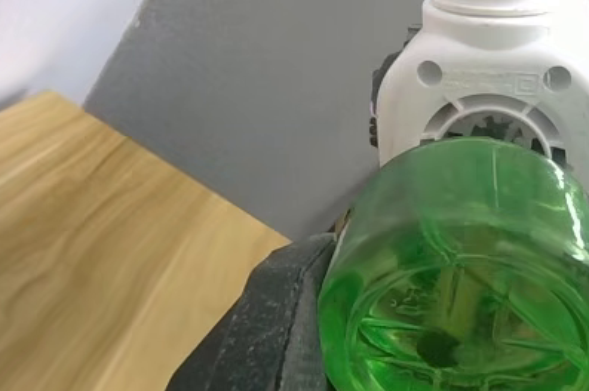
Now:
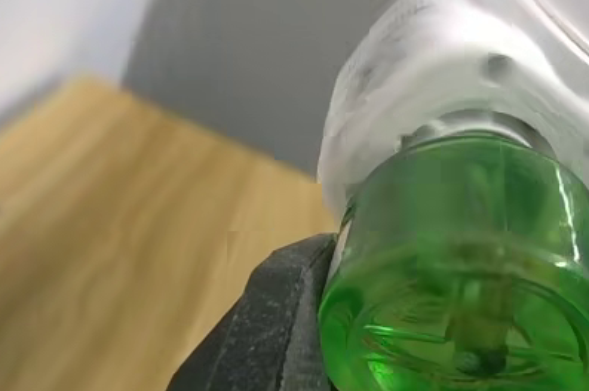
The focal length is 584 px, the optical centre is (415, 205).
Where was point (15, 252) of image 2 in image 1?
out of view
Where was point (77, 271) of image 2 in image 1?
[12, 278]
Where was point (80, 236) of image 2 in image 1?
[20, 244]
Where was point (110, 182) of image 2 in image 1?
[59, 197]
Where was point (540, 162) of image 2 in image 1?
moved
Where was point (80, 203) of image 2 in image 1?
[26, 213]
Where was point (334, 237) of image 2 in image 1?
on the gripper
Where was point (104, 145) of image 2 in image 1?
[59, 161]
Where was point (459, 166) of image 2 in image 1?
moved
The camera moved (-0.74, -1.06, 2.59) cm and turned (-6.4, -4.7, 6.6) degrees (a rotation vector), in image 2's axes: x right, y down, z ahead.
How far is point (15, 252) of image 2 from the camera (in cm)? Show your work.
Match in image 1: out of view, so can't triangulate
Depth by eye: about 37.3 cm
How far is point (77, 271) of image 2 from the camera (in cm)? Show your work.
Match in image 1: (12, 278)
Lens distortion: too large to triangulate
Depth by eye: about 38.6 cm
